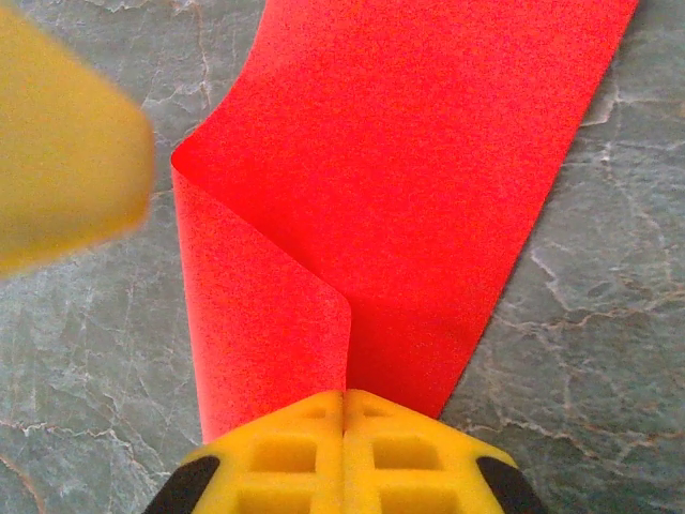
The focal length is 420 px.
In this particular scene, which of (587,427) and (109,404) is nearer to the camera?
(587,427)

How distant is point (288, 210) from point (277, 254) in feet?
0.04

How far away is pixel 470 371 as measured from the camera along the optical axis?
86mm

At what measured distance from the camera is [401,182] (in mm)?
97

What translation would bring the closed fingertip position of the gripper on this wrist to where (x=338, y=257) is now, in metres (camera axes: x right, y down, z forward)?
(-0.002, -0.034, 0.009)

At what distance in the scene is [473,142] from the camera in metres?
0.09

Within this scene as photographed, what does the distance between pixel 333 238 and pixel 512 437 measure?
5.8cm

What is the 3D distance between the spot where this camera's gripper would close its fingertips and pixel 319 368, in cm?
1.2

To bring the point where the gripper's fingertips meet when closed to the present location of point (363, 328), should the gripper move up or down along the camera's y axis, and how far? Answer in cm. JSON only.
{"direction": "up", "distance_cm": 1.8}

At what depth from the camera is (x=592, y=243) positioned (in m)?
0.08

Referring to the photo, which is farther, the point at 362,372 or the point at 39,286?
the point at 39,286

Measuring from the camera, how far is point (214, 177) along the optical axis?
126mm

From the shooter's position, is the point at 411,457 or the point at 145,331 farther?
the point at 145,331

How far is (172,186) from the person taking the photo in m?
0.14

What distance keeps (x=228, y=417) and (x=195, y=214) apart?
60mm

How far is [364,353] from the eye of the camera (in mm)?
95

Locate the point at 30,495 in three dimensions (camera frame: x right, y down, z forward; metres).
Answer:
(-0.111, 0.085, 0.146)

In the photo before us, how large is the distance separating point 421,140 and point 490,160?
0.02 metres

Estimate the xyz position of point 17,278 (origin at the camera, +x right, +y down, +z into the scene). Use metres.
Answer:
(-0.137, 0.011, 0.172)

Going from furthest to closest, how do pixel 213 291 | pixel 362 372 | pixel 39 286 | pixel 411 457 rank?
pixel 39 286 > pixel 213 291 > pixel 362 372 > pixel 411 457

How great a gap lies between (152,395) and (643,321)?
12.7 centimetres

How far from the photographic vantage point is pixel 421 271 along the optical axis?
9.2cm

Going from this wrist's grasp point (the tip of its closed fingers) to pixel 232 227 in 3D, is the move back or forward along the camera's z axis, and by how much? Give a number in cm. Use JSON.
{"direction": "forward", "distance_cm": 2.7}

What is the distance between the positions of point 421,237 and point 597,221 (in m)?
0.03

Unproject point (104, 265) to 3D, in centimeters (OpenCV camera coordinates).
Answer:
(-8.6, 0.4, 14.7)

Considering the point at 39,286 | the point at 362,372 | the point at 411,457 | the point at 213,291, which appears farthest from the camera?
the point at 39,286

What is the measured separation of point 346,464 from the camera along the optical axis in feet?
0.20
